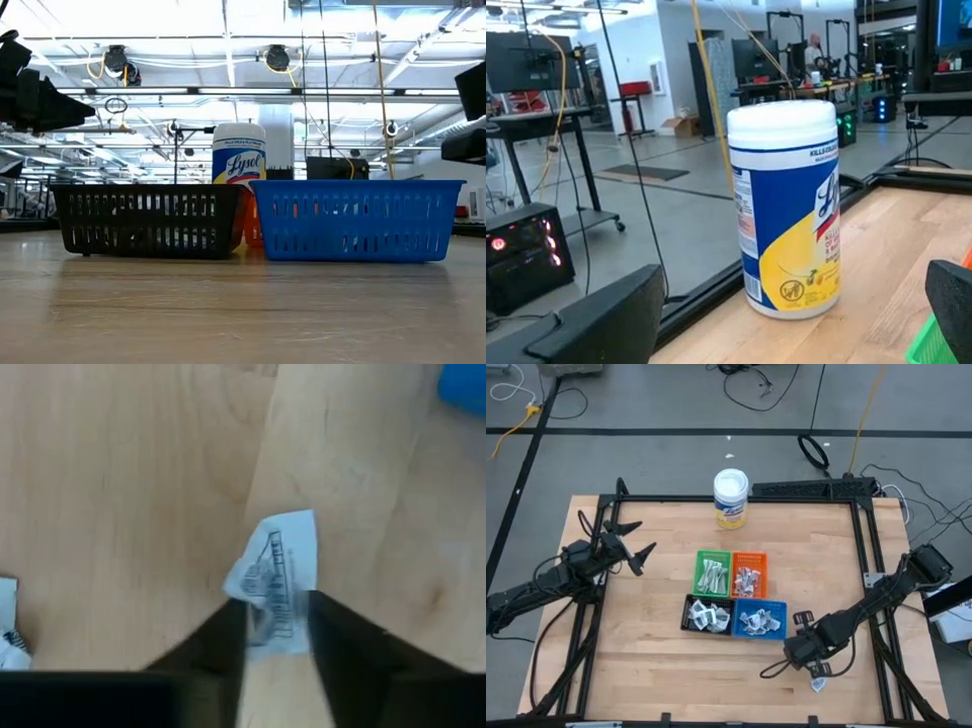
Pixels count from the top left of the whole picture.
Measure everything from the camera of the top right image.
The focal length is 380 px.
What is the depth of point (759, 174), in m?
0.32
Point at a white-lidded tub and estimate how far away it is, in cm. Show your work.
Location: (788, 206)
Opposite edges: (738, 215), (839, 205)
Size in pixels = sqrt((839 - 738)^2 + (215 - 205)^2) = 101 px
True size ≈ 9.4 cm
Distance = focal length * true size / size in pixels = 380 * 9.4 / 101 = 35.4 cm
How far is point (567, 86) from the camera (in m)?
2.02
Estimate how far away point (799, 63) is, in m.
4.41
